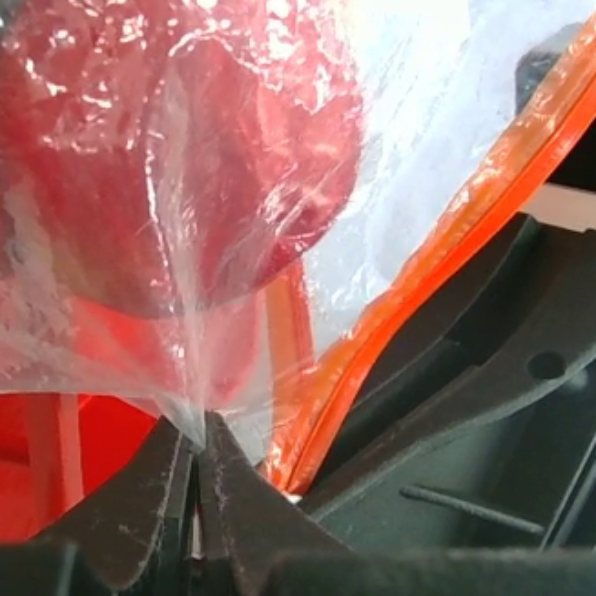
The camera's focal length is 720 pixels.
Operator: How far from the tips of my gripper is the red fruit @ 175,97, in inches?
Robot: 2.9
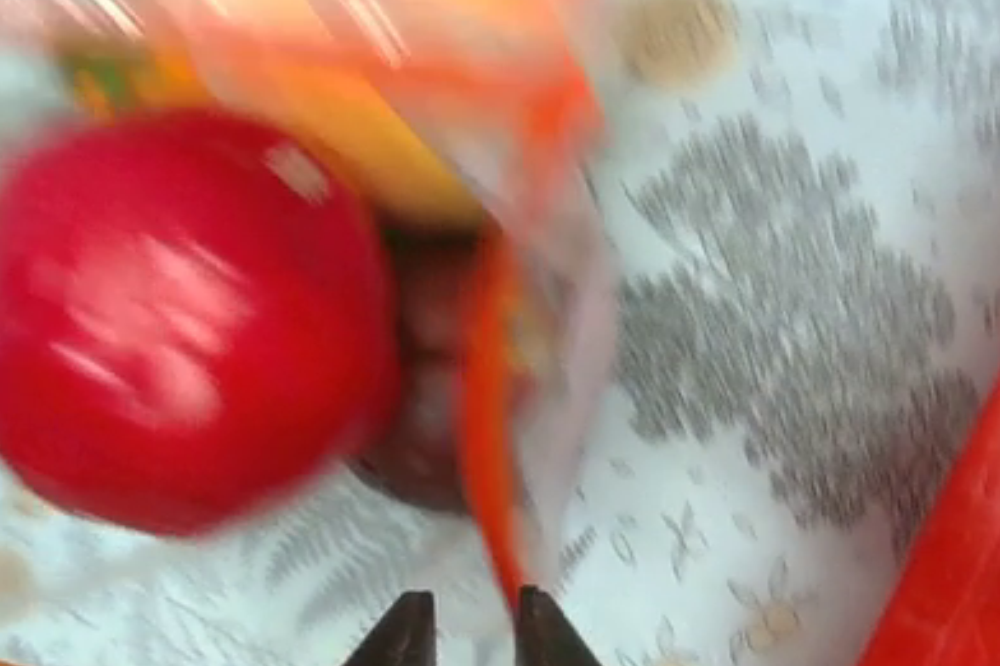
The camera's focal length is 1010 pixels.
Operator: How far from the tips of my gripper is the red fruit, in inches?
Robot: 2.4
